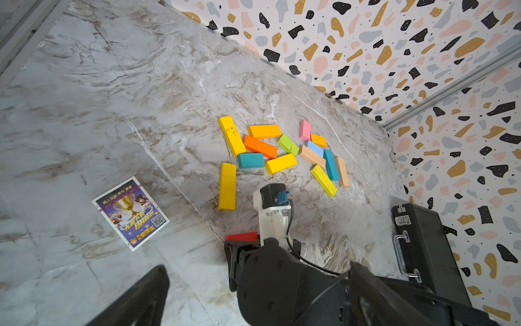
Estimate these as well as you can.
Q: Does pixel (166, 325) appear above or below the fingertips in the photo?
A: Below.
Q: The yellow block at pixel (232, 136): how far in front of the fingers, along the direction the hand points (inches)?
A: 13 in.
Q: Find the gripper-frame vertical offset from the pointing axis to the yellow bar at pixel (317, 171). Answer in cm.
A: 14 cm down.
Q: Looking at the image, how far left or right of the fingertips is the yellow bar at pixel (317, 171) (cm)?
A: 17 cm right.
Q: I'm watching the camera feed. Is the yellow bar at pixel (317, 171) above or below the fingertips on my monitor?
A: Above.
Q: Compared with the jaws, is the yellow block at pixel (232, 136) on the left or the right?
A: Left.
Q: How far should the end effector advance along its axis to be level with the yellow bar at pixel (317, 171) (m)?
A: 0.38 m.
